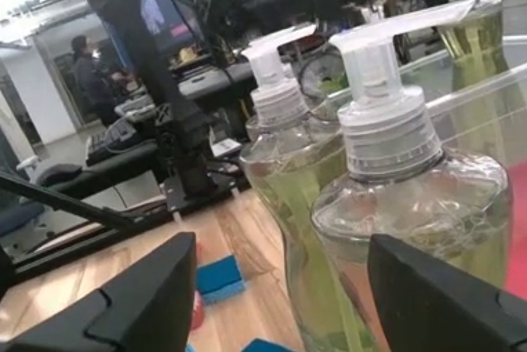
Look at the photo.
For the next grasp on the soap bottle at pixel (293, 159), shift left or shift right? Right
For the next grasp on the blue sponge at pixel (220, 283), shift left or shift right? Left
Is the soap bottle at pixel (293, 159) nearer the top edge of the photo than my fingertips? Yes
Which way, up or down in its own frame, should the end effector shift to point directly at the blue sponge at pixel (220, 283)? Down
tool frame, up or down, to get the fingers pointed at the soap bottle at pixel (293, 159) Down
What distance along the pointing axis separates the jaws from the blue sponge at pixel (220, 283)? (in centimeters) 35.7 centimeters
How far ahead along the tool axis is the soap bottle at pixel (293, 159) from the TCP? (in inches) 5.0 inches
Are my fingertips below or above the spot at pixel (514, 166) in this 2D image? Below
